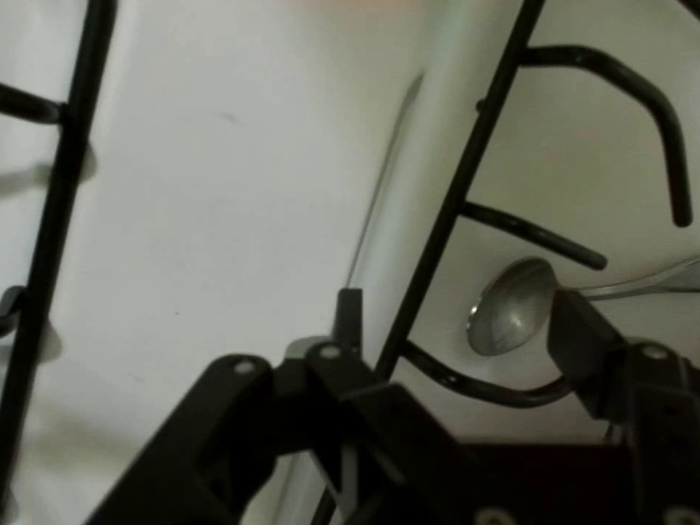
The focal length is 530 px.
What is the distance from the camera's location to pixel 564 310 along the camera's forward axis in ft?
0.507

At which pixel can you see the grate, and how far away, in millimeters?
(453, 208), 198 millimeters

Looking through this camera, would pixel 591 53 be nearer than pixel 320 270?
Yes

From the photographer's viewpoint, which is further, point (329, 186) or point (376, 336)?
point (376, 336)

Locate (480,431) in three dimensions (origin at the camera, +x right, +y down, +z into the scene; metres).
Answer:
(0.060, 0.078, 0.245)

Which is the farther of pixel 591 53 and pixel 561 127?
pixel 561 127

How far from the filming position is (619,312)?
269 mm

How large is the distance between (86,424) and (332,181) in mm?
117

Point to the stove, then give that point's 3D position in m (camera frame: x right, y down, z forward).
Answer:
(202, 232), at (-0.049, -0.010, 0.179)

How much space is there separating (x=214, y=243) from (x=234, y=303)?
0.077 feet

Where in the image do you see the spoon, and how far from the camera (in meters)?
[529,295], 0.232 meters

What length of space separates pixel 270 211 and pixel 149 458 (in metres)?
0.110

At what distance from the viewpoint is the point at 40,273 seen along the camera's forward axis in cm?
16.2

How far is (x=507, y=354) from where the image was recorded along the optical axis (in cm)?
23.9

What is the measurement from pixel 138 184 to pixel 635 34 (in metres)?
0.196

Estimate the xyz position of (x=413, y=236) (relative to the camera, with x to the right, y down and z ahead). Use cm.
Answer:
(2.5, -1.0, 20.7)

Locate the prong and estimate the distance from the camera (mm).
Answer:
(533, 235), 185 mm

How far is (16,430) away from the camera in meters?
0.171

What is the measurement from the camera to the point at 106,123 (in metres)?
0.158

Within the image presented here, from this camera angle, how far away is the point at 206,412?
0.331 ft

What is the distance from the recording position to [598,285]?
254mm
